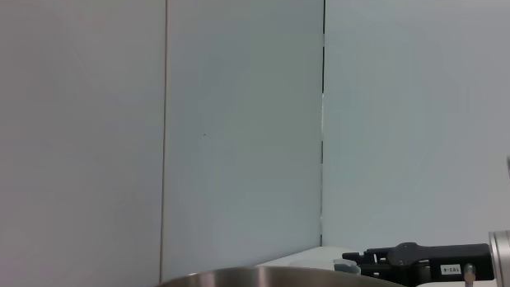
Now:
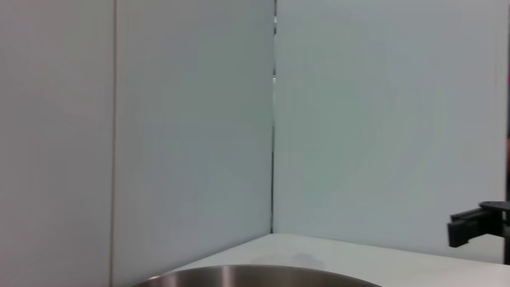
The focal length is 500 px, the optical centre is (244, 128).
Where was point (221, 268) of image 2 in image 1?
[257, 269]
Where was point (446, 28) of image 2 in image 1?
[500, 36]
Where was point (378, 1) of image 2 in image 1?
[429, 10]
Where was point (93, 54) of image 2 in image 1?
[145, 66]
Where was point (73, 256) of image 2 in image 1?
[125, 256]
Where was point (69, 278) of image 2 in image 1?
[121, 277]
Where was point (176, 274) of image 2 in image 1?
[214, 272]
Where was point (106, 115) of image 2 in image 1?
[157, 123]
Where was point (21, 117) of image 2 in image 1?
[79, 124]
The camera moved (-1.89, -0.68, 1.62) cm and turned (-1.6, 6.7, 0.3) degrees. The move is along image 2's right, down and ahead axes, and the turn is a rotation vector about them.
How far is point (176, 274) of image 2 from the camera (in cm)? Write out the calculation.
Match in image 1: (214, 272)
Lens distortion: small
Corrected for the turn = (214, 272) rotated by (1.6, -6.7, -0.3) degrees = (156, 259)
Parallax in x = 156 - 176 = -20 px
Pixels from centre = 156 - 244 = -88 px
Depth = (focal length × move right - pixels from centre × move ahead) / parallax = (500 × (-1.89) - (-88) × 1.62) / (-20) = (-945 - (-142.56)) / (-20) = -802.44 / (-20) = 40.1 cm
